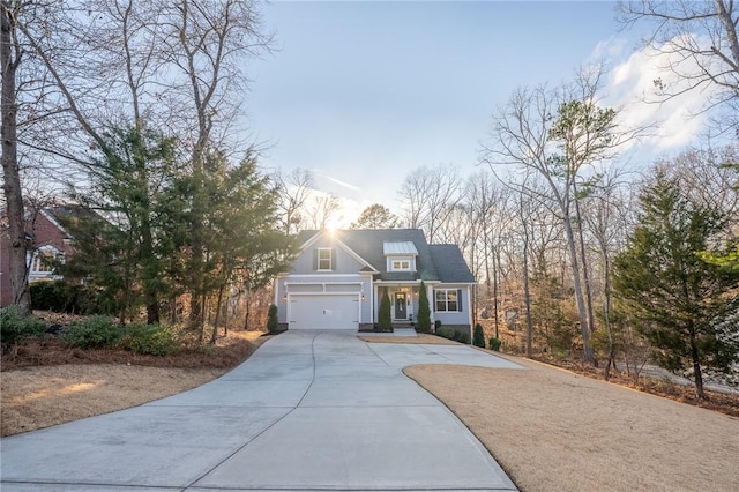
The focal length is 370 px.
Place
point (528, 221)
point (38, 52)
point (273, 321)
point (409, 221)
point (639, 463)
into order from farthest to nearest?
1. point (409, 221)
2. point (528, 221)
3. point (273, 321)
4. point (38, 52)
5. point (639, 463)

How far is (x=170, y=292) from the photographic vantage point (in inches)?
400

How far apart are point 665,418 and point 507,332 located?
71.5 feet

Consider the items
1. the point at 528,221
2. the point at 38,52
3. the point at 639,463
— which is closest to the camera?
the point at 639,463

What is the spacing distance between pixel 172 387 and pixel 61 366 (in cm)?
207

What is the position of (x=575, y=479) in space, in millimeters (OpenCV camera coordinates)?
(1865, 2115, 3354)

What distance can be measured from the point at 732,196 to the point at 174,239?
2178cm

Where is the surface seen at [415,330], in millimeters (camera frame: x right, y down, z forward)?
(2501, 4654, 20328)

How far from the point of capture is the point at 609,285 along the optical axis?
12.9 meters

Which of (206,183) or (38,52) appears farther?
(206,183)

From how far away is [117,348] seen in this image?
884cm

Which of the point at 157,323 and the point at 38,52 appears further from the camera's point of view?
the point at 157,323

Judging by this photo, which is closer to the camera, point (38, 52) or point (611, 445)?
point (611, 445)

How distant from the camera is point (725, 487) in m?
3.53

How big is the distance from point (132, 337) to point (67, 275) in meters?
2.79

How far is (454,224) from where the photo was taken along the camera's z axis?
33062 mm

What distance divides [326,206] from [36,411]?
30162 mm

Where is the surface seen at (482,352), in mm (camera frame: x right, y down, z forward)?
(4359, 4135, 14352)

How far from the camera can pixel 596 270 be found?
28.2 meters

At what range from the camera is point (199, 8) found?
14.3 meters

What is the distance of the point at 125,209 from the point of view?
1003 cm

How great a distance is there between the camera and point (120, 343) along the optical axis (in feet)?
29.3

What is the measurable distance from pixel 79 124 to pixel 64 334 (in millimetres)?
6530
